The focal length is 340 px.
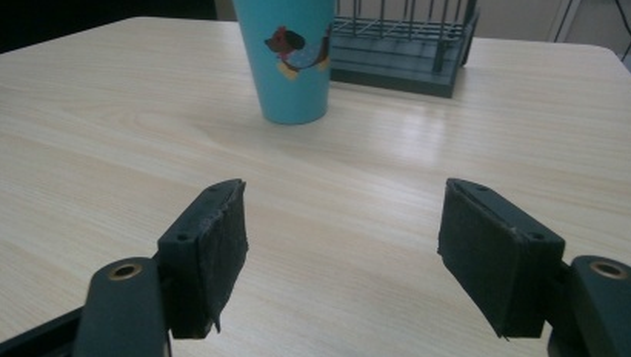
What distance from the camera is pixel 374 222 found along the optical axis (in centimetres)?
19.0

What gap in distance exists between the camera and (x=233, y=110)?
0.314 meters

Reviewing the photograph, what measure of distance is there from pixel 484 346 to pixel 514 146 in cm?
16.1

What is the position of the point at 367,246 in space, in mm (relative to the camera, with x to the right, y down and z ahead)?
(27, 36, 176)

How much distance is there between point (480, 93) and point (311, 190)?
0.694 ft

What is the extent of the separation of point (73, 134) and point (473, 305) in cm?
33.2

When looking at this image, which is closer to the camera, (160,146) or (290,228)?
(290,228)

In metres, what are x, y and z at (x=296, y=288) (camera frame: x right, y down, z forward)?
(-0.009, 0.052, 0.159)

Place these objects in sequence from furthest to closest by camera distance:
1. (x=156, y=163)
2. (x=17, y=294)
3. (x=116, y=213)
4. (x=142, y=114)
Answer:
(x=142, y=114) → (x=156, y=163) → (x=116, y=213) → (x=17, y=294)

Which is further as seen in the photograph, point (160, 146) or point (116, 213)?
point (160, 146)

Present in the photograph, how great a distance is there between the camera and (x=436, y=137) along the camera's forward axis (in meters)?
0.257

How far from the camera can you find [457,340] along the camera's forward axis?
135 mm

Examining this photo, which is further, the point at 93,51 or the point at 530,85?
the point at 93,51

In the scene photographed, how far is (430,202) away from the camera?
0.657ft

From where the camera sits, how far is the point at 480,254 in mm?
80

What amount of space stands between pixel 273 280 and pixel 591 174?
0.211 metres

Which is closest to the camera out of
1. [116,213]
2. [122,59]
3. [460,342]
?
[460,342]

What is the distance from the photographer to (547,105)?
0.293 meters

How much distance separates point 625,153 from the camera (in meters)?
0.231

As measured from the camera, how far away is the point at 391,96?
0.321 metres

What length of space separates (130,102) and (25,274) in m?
0.215

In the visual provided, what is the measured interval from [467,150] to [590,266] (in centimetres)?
19.2

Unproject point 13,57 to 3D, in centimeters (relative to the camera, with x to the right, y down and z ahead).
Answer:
(-43.9, -17.6, 48.1)
